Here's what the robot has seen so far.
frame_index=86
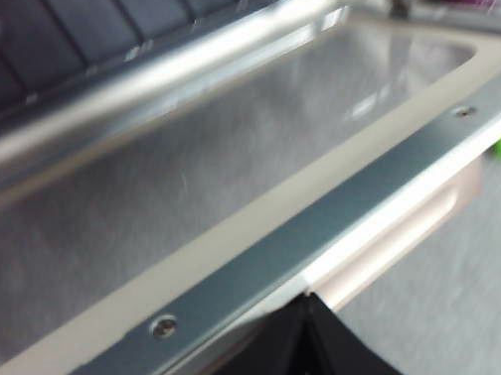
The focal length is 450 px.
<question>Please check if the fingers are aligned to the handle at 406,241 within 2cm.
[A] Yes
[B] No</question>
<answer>[B]</answer>
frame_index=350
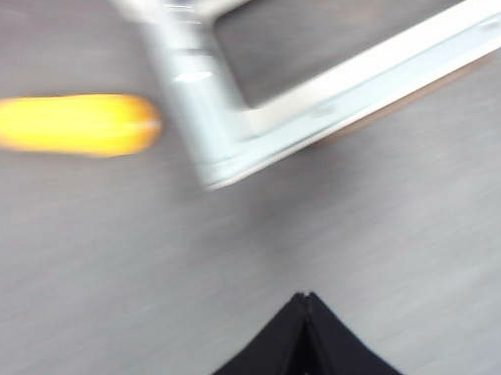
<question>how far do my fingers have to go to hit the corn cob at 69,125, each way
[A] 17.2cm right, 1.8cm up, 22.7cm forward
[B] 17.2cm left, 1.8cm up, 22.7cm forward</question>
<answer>[B]</answer>
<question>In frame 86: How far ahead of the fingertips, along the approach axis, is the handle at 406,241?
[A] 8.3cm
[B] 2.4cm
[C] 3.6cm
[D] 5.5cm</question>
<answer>[D]</answer>
